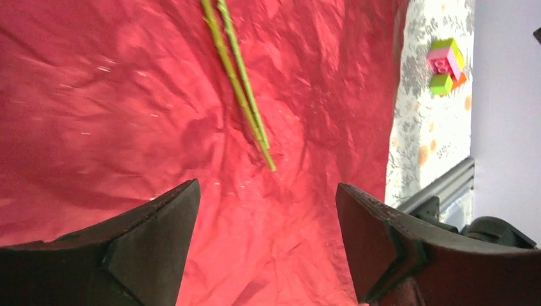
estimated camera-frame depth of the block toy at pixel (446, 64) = 0.453 m
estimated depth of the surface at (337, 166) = 0.342 m
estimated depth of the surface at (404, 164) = 0.451 m
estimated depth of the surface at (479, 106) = 0.611 m
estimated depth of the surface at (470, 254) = 0.050 m
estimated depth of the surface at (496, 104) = 0.587 m
